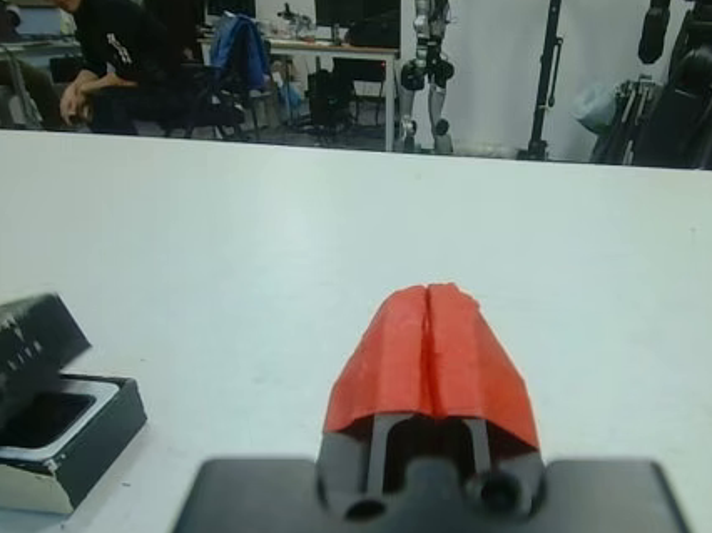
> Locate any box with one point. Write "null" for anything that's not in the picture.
(54, 443)
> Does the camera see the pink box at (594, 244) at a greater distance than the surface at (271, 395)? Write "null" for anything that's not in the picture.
null
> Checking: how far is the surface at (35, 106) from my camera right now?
294.9 centimeters
